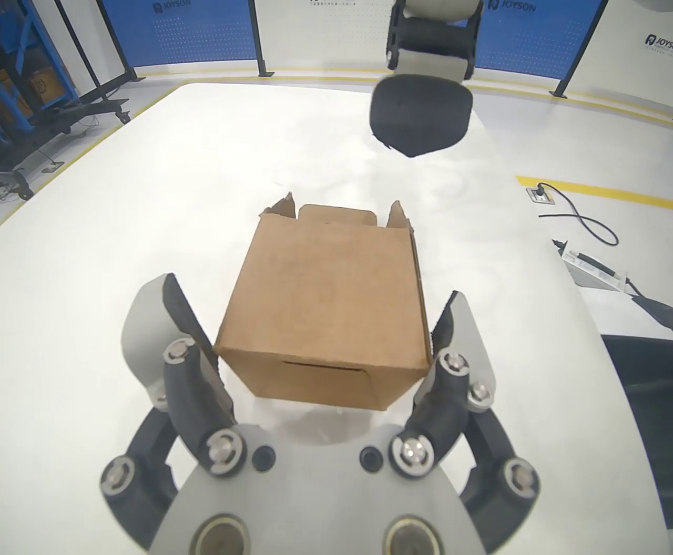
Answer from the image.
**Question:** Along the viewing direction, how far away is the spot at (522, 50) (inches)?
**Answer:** 83in

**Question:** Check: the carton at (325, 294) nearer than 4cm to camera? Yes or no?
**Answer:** No

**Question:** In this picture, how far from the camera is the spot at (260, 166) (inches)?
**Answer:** 13in

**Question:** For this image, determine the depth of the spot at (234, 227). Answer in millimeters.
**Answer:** 249mm

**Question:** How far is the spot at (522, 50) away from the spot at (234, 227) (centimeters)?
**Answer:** 342cm

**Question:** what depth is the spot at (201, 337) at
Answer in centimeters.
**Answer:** 9cm

